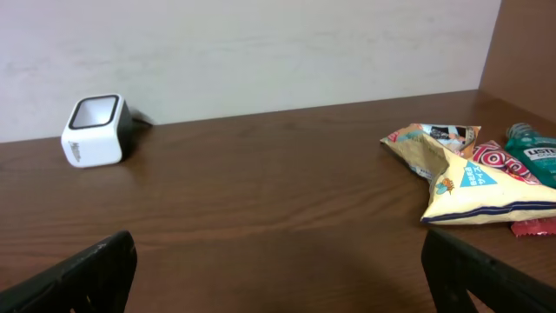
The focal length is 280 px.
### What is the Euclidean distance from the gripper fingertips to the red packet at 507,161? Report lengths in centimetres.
Measured from the fingertips, the red packet at 507,161 is 39 cm away.

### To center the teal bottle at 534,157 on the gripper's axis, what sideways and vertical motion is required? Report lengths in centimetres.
The sideways and vertical offset from the gripper's axis to the teal bottle at 534,157 is 33 cm right and 8 cm down.

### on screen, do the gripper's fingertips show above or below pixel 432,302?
In the image, the gripper's fingertips are above pixel 432,302.

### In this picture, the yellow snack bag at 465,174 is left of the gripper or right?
To reach the yellow snack bag at 465,174, the hand has to go right.

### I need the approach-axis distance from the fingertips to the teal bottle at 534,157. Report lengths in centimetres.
Ignoring sideways offset, the teal bottle at 534,157 is ahead of the fingertips along the gripper's pointing direction by 26 cm.

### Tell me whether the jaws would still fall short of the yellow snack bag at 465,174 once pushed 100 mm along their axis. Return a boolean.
true

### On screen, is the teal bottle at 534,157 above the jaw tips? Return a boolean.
True.

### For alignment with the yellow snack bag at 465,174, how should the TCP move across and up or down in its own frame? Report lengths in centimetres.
The in-plane displacement from the gripper axis to the yellow snack bag at 465,174 amounts to 19 cm right and 6 cm down.

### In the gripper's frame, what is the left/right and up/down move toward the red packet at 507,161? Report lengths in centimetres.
In the gripper frame, pointing the fingers straight at the red packet at 507,161 calls for a shift of 29 cm right and 8 cm down.

